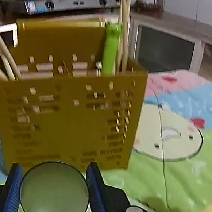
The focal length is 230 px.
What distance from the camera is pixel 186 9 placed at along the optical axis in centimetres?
179.1

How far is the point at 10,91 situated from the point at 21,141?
60 millimetres

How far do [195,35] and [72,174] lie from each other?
4.537ft

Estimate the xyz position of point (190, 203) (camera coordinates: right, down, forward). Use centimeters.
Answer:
(10.7, 11.2, 23.8)

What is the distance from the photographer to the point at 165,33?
143.1 centimetres

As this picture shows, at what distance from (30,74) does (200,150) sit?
26.1 centimetres

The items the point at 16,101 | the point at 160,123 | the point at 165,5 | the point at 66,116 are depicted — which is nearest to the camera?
the point at 16,101

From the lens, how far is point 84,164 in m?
0.260

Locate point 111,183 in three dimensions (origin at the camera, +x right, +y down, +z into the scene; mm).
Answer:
(8, 90, 256)

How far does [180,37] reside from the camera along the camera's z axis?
1.360 metres

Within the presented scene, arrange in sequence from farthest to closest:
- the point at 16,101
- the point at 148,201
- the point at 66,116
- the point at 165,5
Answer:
the point at 165,5 > the point at 148,201 > the point at 66,116 > the point at 16,101

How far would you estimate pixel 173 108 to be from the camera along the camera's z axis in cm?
40.5

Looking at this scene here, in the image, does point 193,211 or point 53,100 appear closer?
point 53,100

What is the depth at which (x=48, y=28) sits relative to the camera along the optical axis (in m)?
0.240

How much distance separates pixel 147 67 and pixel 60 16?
774 millimetres

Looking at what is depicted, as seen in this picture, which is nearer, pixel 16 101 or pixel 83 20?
pixel 16 101

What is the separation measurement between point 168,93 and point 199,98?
0.071 m

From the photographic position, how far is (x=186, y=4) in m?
1.780

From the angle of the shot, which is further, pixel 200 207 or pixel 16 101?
pixel 200 207

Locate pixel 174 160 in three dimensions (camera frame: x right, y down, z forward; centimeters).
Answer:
(9.7, 7.3, 29.5)

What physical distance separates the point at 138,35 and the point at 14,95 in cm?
151.8

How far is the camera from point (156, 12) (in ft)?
5.675

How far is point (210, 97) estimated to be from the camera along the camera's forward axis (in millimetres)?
452
